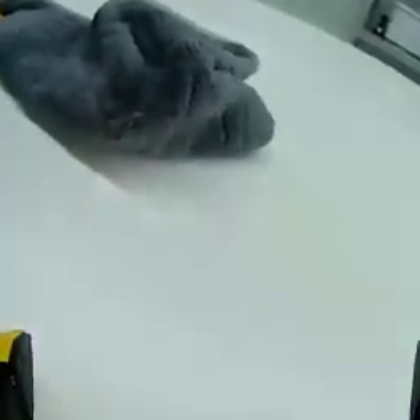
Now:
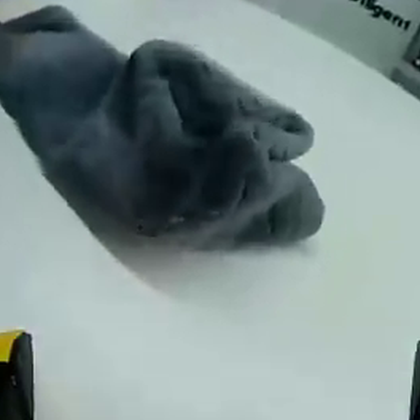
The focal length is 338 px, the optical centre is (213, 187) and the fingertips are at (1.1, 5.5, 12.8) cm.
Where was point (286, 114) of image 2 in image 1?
[234, 45]
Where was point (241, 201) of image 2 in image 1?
[191, 98]
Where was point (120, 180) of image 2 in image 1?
[90, 102]
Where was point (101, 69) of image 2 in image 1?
[70, 30]
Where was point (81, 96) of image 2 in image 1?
[55, 51]
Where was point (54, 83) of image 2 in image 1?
[30, 46]
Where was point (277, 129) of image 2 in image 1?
[222, 52]
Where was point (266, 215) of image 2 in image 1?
[219, 121]
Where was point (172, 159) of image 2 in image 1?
[134, 81]
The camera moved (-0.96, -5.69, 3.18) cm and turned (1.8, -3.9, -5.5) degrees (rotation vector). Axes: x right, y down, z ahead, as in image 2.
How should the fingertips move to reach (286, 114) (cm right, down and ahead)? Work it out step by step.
In image 1: (234, 45)
Lens distortion: too large to triangulate
Depth ≈ 24.9 cm
Right of the camera ≈ 5.6 cm
Down from the camera ≈ -5.6 cm
Offset = (right, down, depth) - fingertips = (5.6, -5.6, 24.9) - (1.1, 5.5, 12.8) = (4.5, -11.1, 12.1) cm
Between the fingers? no
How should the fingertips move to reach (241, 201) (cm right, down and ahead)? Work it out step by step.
In image 1: (191, 98)
Lens distortion: small
With the camera's turn undone = (191, 98) rotated by (-1.8, 3.9, 5.5) degrees = (222, 109)
Parallax in y = 109 - 201 = -92 px
Pixels from centre = 109 - 187 = -78 px
Depth = (focal length × move down - pixels from centre × move ahead) / parallax = (338 × (-5.69) - (-78) × 3.18) / (-92) = (-1923.22 - (-248.04)) / (-92) = -1675.18 / (-92) = 18.2 cm
Right of the camera = (x - centre x) × depth / focal length = (241 - 213) × 18.2 / 338 = 1.5 cm
Down from the camera = (y - centre y) × depth / focal length = (201 - 187) × 18.2 / 338 = 0.8 cm
Offset = (right, down, depth) - fingertips = (1.5, 0.8, 18.2) - (1.1, 5.5, 12.8) = (0.4, -4.7, 5.4) cm
Between the fingers? no
